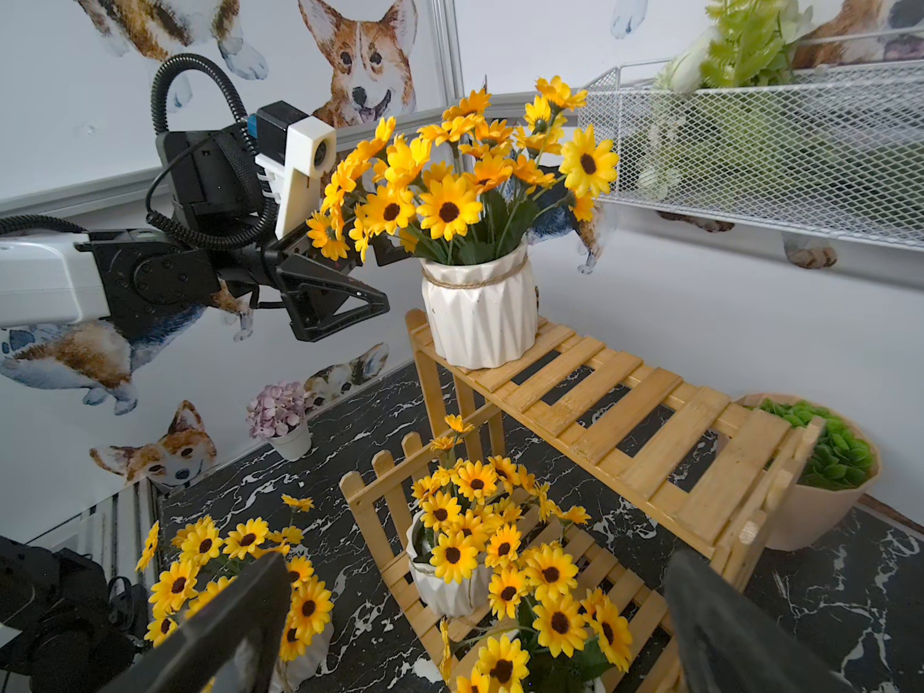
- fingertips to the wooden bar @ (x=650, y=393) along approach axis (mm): 160
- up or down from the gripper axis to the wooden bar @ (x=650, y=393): down
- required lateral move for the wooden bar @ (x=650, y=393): right
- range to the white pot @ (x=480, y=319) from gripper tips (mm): 207
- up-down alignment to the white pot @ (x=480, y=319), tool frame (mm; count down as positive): 21
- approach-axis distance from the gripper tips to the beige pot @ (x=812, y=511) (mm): 215
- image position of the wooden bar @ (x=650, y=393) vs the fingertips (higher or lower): higher
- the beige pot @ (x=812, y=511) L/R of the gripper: right
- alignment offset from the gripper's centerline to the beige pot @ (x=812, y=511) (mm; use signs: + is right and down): (327, 214)
